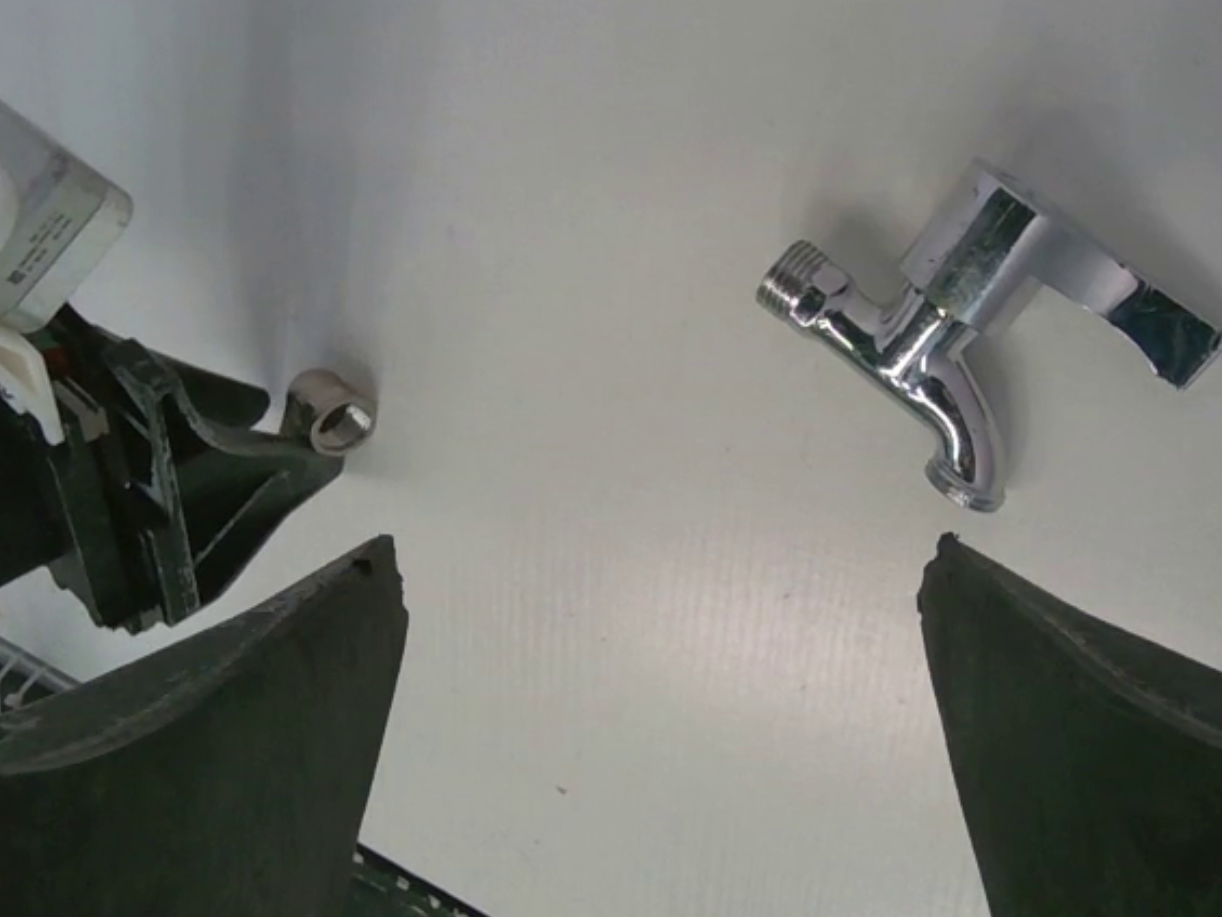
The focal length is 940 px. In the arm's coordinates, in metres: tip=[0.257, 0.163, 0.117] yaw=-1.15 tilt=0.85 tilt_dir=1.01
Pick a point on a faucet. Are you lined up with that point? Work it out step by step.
Faucet: pixel (1000, 247)
Spot straight below the gripper: (896, 440)
Error right in the image ≈ 0.029 m
Error up in the image ≈ 0.050 m
Image right, in the arm's axes = (cos(yaw), sin(yaw)) = (cos(-1.15), sin(-1.15)) = (0.408, -0.913)
Image up, in the arm's axes = (-sin(yaw), cos(yaw)) = (0.913, 0.408)
Move = error right * image right + error up * image up = 0.029 * (0.408, -0.913) + 0.050 * (0.913, 0.408) = (0.057, -0.006) m
Target = tip + move = (0.257, 0.163) + (0.057, -0.006) = (0.314, 0.157) m
Length of the move = sqrt(0.057^2 + (-0.006)^2) = 0.057 m
Lined up (within 0.02 m)? 0.057 >= 0.02, so no
